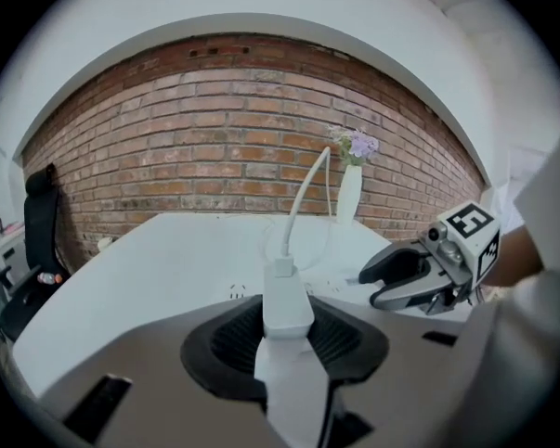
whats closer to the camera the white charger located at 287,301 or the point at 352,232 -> the white charger located at 287,301
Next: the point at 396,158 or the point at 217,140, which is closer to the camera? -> the point at 217,140
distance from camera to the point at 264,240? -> 0.34 m
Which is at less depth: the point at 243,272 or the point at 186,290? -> the point at 186,290
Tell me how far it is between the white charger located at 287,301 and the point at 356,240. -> 0.36 m
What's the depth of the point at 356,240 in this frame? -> 0.38 m
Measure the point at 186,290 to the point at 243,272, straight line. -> 0.08 m
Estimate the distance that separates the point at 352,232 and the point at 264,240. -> 0.30 m
